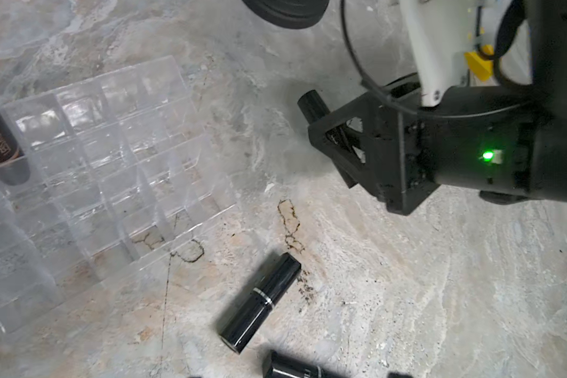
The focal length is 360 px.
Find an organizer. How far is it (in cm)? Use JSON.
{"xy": [58, 249], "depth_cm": 23.6}
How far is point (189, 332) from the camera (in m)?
0.253
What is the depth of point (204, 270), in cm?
27.1
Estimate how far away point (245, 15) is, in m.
0.369
